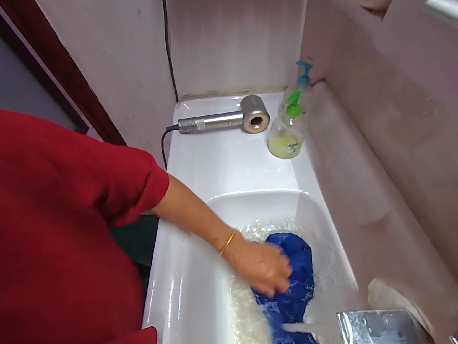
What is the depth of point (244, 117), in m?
0.556
